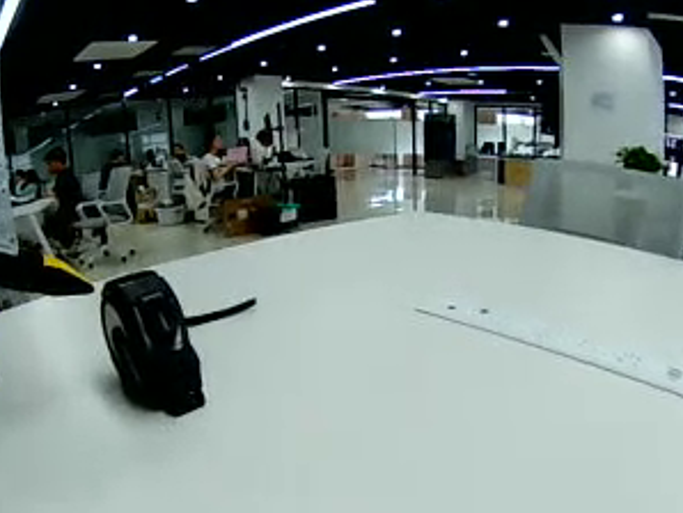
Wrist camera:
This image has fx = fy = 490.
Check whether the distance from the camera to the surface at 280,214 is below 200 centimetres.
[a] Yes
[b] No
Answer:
b
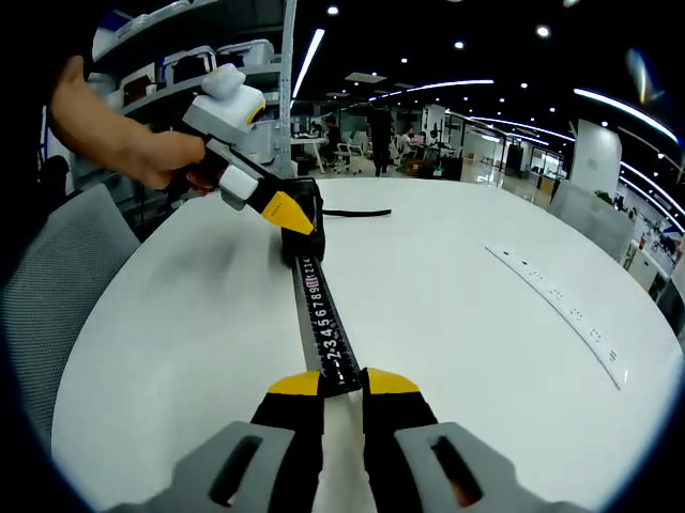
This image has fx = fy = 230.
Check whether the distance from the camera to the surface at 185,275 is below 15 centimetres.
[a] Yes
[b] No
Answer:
b
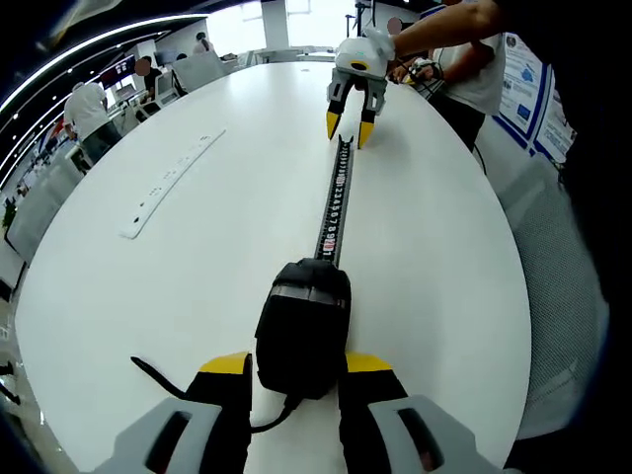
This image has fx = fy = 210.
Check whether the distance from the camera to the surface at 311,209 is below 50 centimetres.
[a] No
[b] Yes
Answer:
b
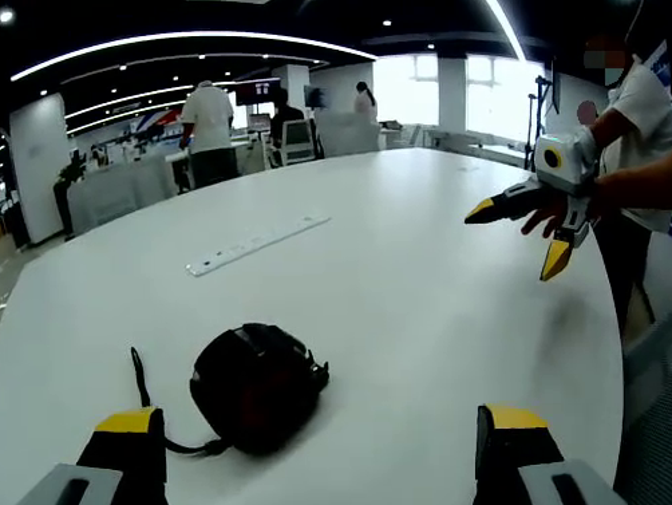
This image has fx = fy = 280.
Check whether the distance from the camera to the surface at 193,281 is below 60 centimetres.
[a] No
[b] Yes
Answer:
b
